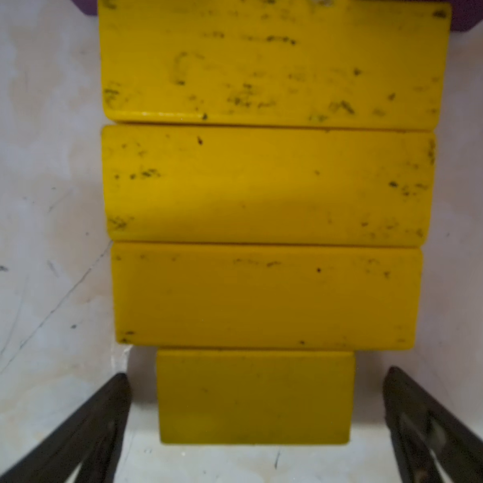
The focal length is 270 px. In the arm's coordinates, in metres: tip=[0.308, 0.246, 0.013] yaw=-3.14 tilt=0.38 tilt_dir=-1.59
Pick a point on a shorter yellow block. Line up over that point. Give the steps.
Shorter yellow block: at (254, 397)
Where the gripper would land: (251, 393)
Gap right in the picture ≈ 0.000 m
Gap up in the picture ≈ 0.006 m
Picture right, in the arm's axes = (cos(yaw), sin(yaw)) = (cos(-3.14), sin(-3.14)) = (-1.000, -0.002)
Picture up, in the arm's axes = (-sin(yaw), cos(yaw)) = (0.002, -1.000)
Move = gap right × picture right + gap up × picture up = 0.000 × (-1.000, -0.002) + 0.006 × (0.002, -1.000) = (0.000, -0.006) m
Goal = tip + move = (0.308, 0.246) + (0.000, -0.006) = (0.308, 0.240) m
Length of the move = √(0.000² + (-0.006)²) = 0.006 m
Lined up before moving (within 0.02 m)? 0.006 < 0.02, so yes
